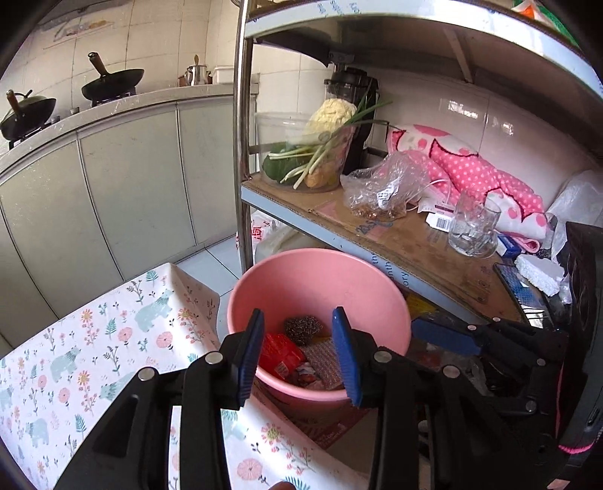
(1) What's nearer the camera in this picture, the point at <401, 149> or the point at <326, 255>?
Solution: The point at <326, 255> is closest.
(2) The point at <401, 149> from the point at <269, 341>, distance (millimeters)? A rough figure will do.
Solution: My estimate is 546 mm.
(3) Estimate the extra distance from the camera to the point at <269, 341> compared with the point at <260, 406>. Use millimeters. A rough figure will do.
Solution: The point at <269, 341> sits 166 mm further back.
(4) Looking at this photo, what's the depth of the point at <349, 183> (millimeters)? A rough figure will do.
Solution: 395 mm from the camera.
